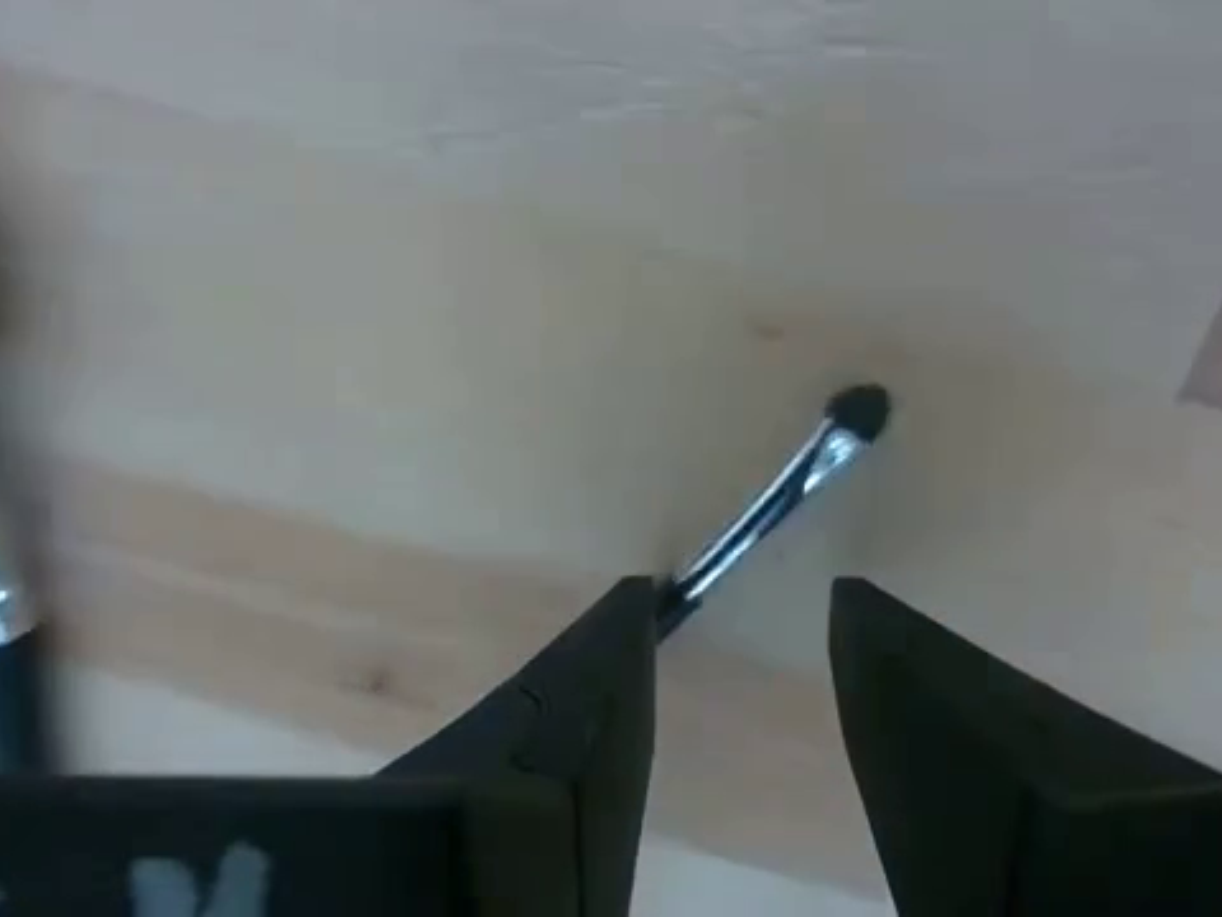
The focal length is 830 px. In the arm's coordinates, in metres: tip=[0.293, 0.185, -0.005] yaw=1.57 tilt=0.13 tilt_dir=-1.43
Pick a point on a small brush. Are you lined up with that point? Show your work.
Small brush: pixel (803, 485)
Spot straight below the gripper: (746, 583)
Gap right in the picture ≈ 0.006 m
Gap up in the picture ≈ 0.015 m
Picture right, in the arm's axes = (cos(yaw), sin(yaw)) = (cos(1.57), sin(1.57)) = (0.001, 1.000)
Picture up, in the arm's axes = (-sin(yaw), cos(yaw)) = (-1.000, 0.001)
Move = gap right * picture right + gap up * picture up = 0.006 * (0.001, 1.000) + 0.015 * (-1.000, 0.001) = (-0.015, 0.006) m
Target = tip + move = (0.293, 0.185) + (-0.015, 0.006) = (0.278, 0.191) m
Distance to move = sqrt((-0.015)^2 + 0.006^2) = 0.016 m
Lined up (within 0.02 m)? 0.016 < 0.02, so yes
